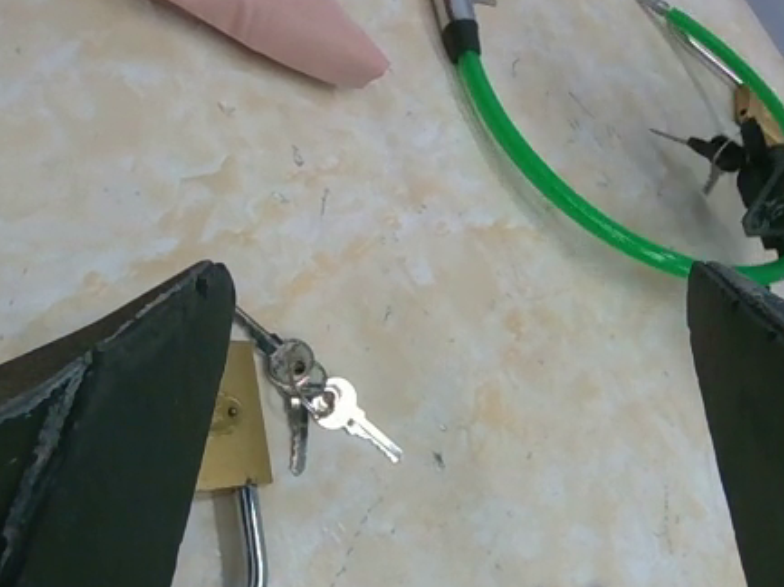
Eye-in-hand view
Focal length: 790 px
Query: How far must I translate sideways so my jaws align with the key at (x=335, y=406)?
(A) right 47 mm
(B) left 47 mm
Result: B
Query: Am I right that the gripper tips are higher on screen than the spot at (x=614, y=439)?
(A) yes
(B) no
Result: A
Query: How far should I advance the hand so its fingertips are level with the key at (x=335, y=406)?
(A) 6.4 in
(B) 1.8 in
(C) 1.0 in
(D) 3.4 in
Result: B
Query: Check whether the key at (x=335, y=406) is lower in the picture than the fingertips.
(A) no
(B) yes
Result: B
